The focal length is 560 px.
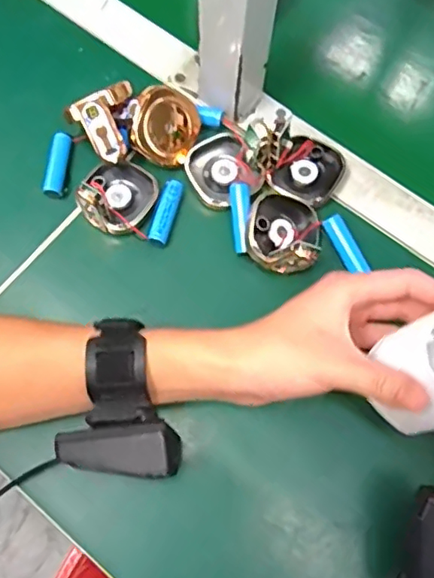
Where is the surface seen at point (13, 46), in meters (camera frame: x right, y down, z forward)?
(-0.172, -0.206, 0.465)

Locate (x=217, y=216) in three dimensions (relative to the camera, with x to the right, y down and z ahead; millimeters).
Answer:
(0, -54, 418)

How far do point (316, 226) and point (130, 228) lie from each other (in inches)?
5.30

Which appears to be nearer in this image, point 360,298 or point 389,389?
point 389,389

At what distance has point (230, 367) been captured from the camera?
0.323 meters

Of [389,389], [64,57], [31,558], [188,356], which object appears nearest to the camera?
[389,389]

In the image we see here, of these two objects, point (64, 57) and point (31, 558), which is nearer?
point (64, 57)

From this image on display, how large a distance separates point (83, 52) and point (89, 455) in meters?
0.334

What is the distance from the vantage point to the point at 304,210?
16.13 inches

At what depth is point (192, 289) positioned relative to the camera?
40.9cm

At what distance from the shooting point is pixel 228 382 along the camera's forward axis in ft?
1.065

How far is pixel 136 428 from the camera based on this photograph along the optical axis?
0.326 metres

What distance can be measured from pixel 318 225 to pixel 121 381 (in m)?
0.183

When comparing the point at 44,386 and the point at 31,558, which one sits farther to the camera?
the point at 31,558

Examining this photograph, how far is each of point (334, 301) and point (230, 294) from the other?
0.321ft

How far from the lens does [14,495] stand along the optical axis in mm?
1057

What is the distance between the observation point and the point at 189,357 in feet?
1.068

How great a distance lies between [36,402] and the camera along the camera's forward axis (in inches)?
13.29

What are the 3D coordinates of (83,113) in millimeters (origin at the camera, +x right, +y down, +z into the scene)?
(-95, -125, 395)

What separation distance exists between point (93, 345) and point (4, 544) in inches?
35.58

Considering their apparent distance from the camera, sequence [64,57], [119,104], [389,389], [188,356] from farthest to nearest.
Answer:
[64,57] → [119,104] → [188,356] → [389,389]

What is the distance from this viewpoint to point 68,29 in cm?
47.9

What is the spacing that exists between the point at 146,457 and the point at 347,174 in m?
0.257
